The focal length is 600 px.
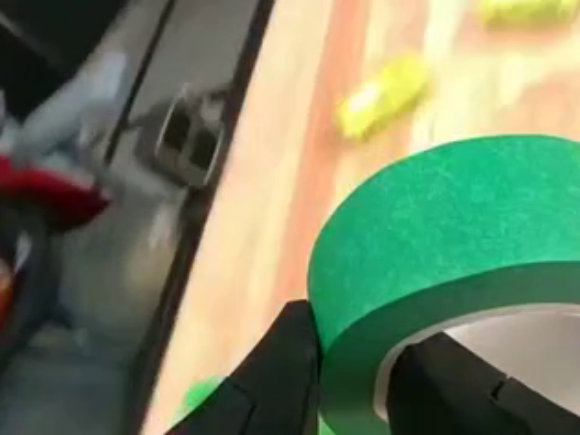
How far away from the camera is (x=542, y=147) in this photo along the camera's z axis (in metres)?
0.096

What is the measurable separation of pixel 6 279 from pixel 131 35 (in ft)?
7.688

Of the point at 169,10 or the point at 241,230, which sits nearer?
the point at 241,230

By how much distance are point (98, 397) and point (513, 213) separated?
2.040ft

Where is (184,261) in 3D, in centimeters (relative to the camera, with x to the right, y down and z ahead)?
(-6.7, 2.8, 38.1)

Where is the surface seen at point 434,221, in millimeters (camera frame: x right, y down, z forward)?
(21, 1, 87)

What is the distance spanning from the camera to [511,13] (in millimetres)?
308

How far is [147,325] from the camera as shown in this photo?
654mm

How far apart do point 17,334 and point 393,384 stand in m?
0.705

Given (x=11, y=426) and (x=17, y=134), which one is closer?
(x=11, y=426)

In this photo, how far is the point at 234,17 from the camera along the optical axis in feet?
7.593

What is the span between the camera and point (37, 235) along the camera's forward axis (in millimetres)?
785

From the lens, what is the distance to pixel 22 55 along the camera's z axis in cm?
263.8

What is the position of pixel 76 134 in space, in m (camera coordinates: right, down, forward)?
(-0.292, -0.113, 0.826)

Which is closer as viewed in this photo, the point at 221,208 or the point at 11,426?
the point at 221,208

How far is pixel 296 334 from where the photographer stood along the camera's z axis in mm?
90

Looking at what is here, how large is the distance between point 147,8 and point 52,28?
44.3 cm

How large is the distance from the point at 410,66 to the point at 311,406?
0.929 feet

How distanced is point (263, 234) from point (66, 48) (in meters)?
2.779

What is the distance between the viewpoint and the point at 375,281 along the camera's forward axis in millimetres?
87

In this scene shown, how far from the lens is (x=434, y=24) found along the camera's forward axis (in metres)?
0.353

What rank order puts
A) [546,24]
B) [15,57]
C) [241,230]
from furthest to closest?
1. [15,57]
2. [241,230]
3. [546,24]

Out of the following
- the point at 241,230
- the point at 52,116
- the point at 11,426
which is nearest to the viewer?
the point at 241,230
